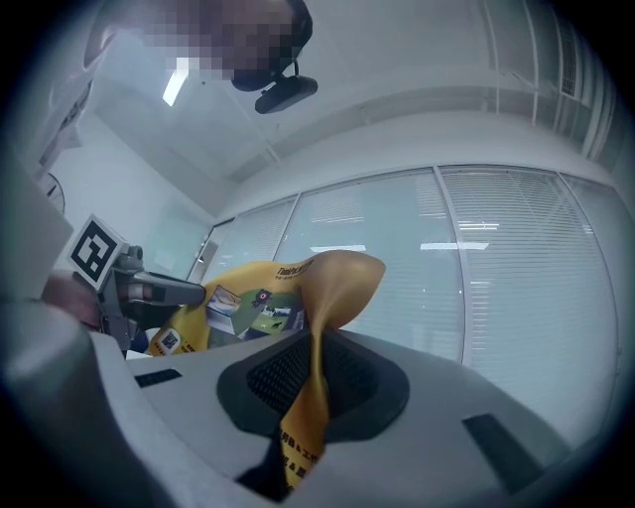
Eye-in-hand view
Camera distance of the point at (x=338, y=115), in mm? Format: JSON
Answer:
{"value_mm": 1176}
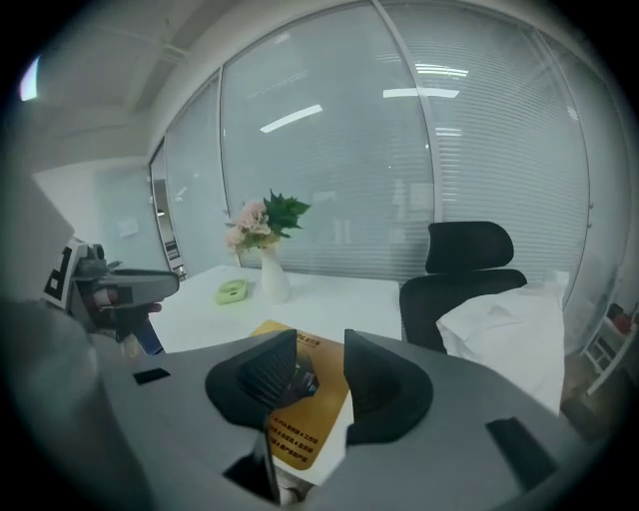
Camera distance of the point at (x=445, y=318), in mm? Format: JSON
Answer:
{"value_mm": 283}
